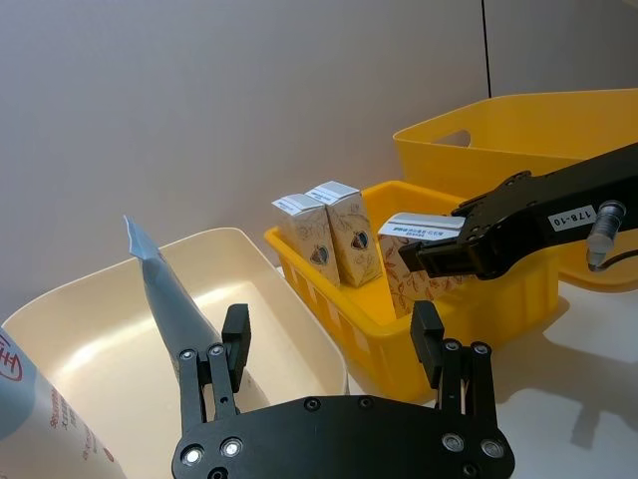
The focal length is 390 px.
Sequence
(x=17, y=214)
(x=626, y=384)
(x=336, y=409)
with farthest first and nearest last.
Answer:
(x=17, y=214) > (x=626, y=384) > (x=336, y=409)

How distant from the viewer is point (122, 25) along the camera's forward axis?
380 mm

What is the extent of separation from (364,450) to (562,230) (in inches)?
5.91

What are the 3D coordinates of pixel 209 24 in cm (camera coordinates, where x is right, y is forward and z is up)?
(-11.4, 40.8, 22.7)

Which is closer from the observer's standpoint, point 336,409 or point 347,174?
point 336,409

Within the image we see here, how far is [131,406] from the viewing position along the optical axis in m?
0.346

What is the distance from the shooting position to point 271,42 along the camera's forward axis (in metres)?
0.437

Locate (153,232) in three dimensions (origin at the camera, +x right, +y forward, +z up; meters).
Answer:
(-0.190, 0.451, 0.011)

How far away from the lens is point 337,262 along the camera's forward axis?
41.3 cm

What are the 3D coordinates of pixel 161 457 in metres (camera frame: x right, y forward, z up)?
(-0.115, 0.287, -0.160)

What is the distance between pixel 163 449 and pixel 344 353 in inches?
6.15

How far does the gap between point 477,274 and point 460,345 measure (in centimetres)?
7.7

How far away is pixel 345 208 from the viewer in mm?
378

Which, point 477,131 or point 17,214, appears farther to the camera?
point 477,131

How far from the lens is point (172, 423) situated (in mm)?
315

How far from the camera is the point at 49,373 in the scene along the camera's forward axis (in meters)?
0.399

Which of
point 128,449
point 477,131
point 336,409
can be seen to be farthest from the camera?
point 477,131

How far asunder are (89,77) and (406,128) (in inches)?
14.92

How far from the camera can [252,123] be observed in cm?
45.6

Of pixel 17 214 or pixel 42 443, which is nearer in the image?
pixel 42 443

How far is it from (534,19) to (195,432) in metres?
0.684

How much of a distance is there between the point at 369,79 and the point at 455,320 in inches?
13.81

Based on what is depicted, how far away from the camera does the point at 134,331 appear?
1.472 feet
